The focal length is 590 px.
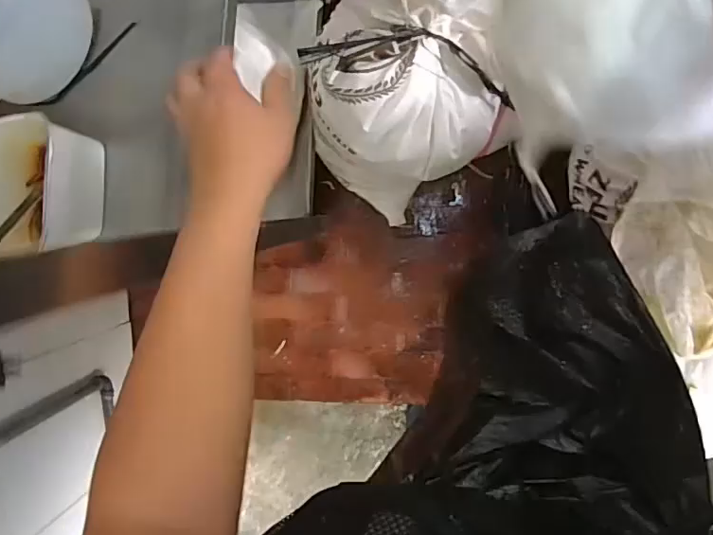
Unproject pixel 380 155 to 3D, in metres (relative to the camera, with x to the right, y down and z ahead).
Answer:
(0.034, -0.164, 0.845)

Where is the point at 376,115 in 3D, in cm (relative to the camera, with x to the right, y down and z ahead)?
(2.5, -21.0, 79.1)

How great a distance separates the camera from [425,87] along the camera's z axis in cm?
78.0

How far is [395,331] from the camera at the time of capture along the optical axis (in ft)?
3.929

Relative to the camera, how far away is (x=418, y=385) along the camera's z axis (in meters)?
1.200

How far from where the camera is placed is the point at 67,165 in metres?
0.510

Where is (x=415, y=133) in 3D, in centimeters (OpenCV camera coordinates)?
(8.2, -19.2, 81.8)

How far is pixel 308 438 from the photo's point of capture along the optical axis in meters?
1.372

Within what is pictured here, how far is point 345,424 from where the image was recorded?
1349 mm

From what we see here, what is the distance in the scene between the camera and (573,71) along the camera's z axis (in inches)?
13.72

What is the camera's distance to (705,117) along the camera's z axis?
0.394 m

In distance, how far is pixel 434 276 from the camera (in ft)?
3.889
